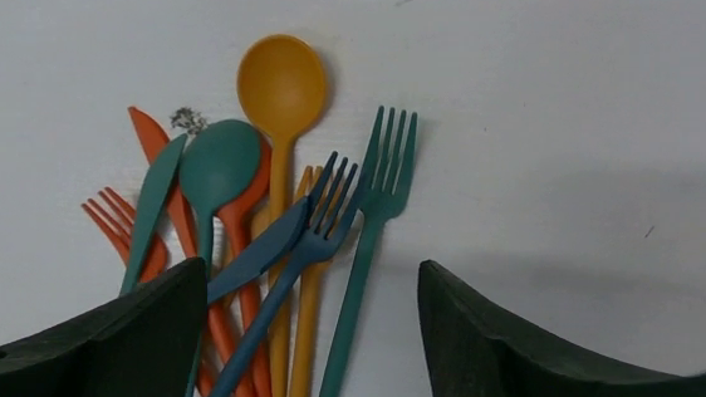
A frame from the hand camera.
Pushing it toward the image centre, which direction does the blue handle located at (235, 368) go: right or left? right
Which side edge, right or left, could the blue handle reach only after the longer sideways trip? right
